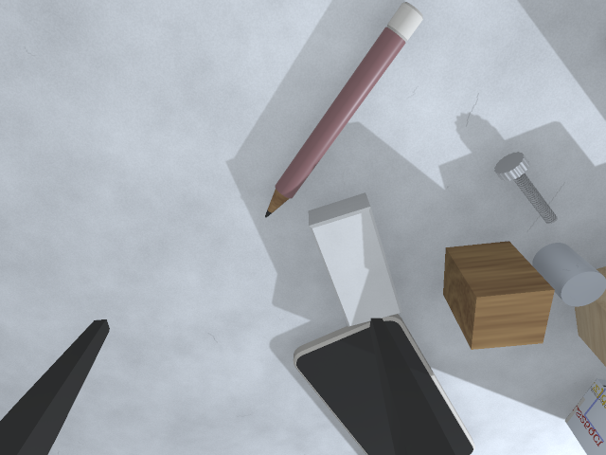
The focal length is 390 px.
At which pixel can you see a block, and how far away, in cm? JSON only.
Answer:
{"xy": [354, 259], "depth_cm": 20.1}

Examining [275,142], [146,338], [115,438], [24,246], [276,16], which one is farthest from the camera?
[115,438]

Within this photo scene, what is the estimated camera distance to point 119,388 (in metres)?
0.275

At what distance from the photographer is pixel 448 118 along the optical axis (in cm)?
18.7

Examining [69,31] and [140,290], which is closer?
[69,31]

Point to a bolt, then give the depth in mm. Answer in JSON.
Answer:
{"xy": [516, 171], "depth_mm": 184}

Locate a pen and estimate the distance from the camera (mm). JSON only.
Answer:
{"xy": [347, 102], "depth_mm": 173}

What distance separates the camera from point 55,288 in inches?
9.22

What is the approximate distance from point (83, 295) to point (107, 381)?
0.245ft

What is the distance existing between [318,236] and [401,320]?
8.5 cm

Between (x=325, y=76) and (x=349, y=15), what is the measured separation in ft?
0.086

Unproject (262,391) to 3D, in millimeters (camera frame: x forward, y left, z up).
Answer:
(276, 28, -115)

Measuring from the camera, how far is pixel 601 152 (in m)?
0.195

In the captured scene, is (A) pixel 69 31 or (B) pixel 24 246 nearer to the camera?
(A) pixel 69 31

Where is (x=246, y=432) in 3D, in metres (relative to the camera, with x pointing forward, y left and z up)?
(0.297, 0.043, -0.156)

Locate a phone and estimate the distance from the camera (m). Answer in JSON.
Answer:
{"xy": [359, 387], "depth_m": 0.262}

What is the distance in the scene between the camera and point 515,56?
0.571 ft

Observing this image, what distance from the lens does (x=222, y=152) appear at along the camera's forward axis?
19.5 cm

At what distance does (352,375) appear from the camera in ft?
0.843

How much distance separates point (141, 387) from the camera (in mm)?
274

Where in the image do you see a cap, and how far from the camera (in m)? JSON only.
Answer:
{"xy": [569, 274], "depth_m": 0.198}

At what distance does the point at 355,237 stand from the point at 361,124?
55mm
